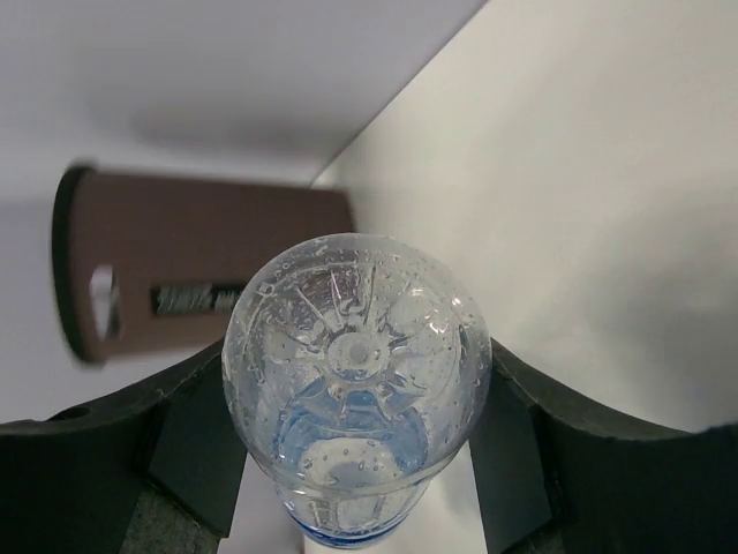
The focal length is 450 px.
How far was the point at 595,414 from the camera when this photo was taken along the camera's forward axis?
0.075 meters

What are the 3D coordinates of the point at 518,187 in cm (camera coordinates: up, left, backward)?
(3.6, -5.8, -18.9)

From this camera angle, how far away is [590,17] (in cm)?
14.8

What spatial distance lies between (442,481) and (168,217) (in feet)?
0.955

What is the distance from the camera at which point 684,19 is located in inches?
4.66

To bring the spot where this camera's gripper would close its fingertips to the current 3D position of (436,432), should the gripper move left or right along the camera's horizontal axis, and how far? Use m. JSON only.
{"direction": "right", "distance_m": 0.020}

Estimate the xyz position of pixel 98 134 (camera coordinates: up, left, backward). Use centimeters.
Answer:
(13.7, 27.6, -44.0)

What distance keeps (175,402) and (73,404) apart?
92.3 centimetres

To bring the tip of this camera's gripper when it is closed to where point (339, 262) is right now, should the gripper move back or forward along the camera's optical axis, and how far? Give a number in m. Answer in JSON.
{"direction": "back", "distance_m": 0.023}

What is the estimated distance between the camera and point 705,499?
4.0 cm

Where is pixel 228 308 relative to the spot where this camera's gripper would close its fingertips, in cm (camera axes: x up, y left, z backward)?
(-1.2, 12.9, -25.5)

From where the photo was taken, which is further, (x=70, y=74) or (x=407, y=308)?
(x=70, y=74)

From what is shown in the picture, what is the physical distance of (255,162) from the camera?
1.741 feet

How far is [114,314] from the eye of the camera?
0.369 m

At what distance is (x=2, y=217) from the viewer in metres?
0.774

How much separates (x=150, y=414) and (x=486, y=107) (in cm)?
19.1

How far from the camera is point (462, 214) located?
236 mm

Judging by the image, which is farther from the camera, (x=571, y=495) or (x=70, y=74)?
(x=70, y=74)

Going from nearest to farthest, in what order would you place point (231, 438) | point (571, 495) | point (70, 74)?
point (571, 495), point (231, 438), point (70, 74)

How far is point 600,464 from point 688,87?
111 millimetres

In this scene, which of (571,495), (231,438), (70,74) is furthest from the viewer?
(70,74)

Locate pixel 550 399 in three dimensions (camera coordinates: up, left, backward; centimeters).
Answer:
(-2.3, -3.2, -8.4)

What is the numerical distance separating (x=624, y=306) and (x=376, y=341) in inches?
3.10

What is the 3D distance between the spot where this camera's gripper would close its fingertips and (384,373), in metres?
0.032

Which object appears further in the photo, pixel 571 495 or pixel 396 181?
pixel 396 181

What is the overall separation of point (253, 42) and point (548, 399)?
0.854 feet

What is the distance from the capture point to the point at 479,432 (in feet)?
0.374
